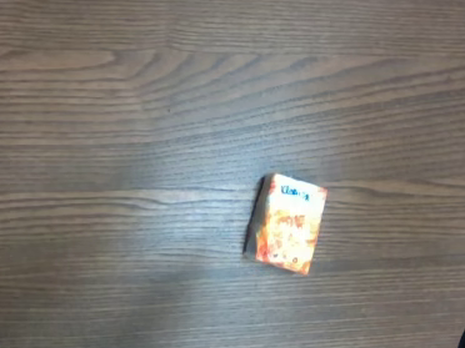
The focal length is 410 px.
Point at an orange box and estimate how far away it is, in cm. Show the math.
Location: (288, 222)
Edge pixels: (273, 266), (296, 179)
Span in pixels = sqrt((296 - 273)^2 + (266 - 179)^2) = 90 px
Actual span ≈ 7.5 cm
Distance = focal length * actual span / span in pixels = 410 * 7.5 / 90 = 34.2 cm
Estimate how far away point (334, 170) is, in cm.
37.4
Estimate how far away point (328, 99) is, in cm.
37.8
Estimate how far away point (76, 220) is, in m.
0.338
